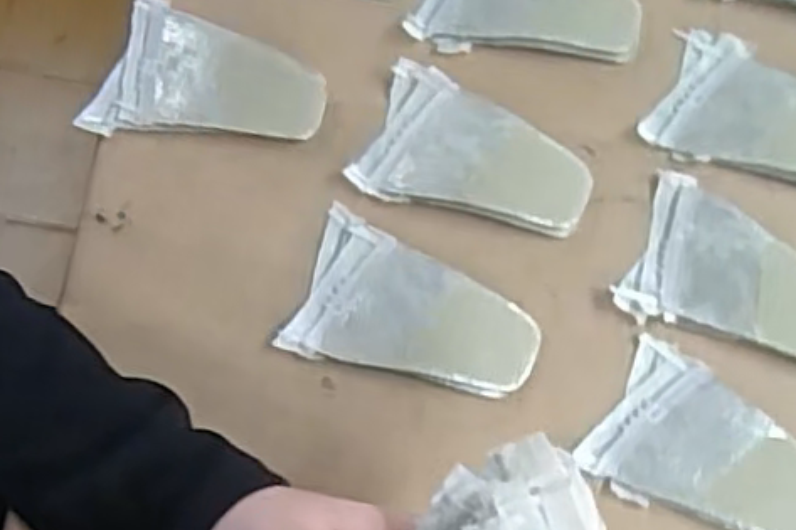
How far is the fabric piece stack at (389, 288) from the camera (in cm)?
41.8
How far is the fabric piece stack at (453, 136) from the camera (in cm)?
43.9
